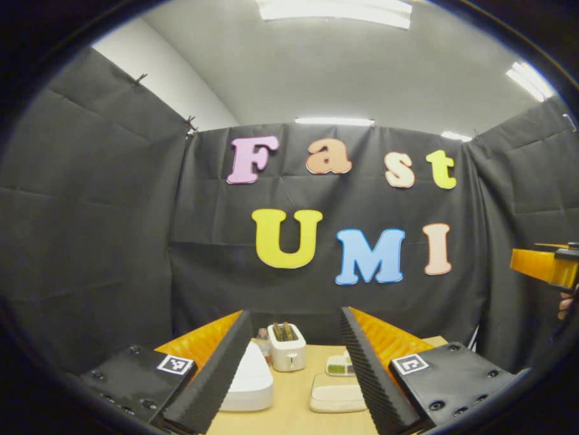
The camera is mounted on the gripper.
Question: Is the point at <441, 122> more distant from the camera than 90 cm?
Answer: Yes.

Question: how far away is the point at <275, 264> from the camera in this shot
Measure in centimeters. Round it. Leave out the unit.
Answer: 102

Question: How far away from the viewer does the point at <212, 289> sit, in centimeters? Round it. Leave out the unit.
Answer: 102

